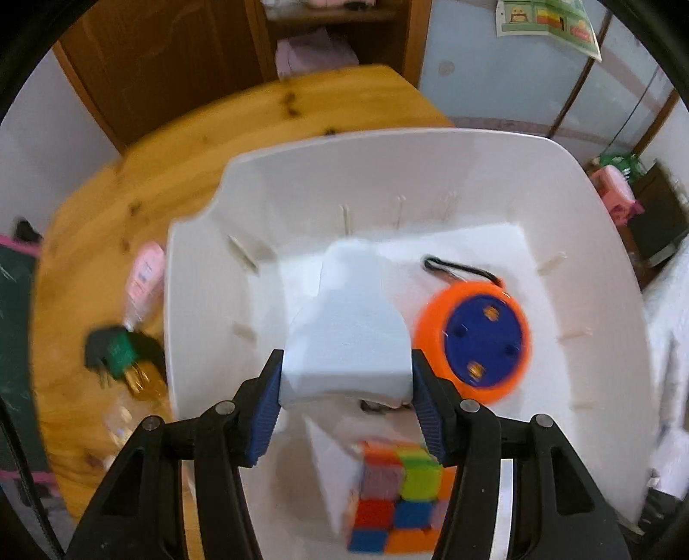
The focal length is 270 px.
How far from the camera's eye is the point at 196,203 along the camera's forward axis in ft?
0.70

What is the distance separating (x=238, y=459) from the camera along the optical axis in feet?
0.19

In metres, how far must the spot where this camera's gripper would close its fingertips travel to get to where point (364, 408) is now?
0.04

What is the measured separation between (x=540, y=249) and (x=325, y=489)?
0.779ft

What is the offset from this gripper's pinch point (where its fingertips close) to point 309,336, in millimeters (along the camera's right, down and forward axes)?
(-14, -15, -23)

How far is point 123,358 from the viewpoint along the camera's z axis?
5.09 inches

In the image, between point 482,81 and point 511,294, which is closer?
point 511,294

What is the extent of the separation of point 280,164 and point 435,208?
110 mm

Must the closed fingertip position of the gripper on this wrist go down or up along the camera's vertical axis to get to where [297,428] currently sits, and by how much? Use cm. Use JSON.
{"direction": "down", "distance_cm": 5.4}

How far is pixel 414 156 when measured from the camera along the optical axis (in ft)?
0.42

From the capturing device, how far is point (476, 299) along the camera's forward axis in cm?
13.7

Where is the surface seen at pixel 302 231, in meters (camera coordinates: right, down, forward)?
(-0.028, -0.037, 0.172)

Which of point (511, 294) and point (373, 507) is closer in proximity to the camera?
point (373, 507)

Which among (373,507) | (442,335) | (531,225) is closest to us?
(373,507)

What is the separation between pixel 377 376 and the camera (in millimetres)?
97

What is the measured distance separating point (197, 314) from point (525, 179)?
0.727 feet

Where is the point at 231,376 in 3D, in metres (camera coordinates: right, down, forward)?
(-0.059, 0.046, 0.122)

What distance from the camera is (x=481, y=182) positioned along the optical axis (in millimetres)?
151

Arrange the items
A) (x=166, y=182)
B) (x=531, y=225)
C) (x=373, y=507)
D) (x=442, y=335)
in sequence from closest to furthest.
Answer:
(x=373, y=507)
(x=442, y=335)
(x=531, y=225)
(x=166, y=182)

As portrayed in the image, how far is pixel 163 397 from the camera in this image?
0.16 m

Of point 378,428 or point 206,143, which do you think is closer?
point 378,428

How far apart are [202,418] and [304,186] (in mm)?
120

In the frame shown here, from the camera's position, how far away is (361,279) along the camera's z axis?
0.12m

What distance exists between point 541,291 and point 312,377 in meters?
0.19

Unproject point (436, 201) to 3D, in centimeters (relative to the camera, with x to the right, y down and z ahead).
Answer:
(6.2, -5.8, 16.6)

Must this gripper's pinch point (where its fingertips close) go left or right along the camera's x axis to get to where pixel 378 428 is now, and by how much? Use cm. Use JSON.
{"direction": "right", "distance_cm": 2.1}

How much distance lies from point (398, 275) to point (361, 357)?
0.09 metres
